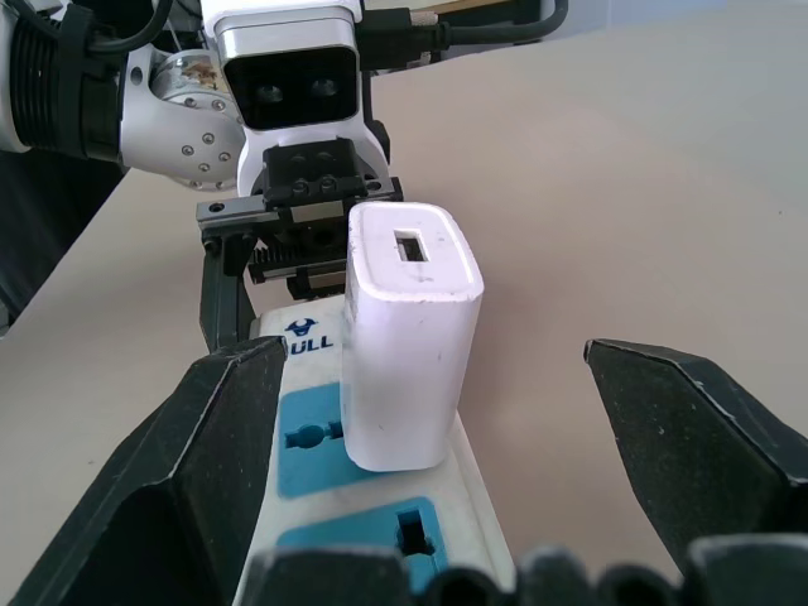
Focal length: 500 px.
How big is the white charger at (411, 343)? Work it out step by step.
True size ≈ 6.5 cm
Opposite edges: (404, 470), (419, 203)
Apparent size = √((419 − 404)² + (470 − 203)²) = 267 px
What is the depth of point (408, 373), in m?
0.11
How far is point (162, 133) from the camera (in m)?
0.23
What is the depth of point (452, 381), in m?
0.11
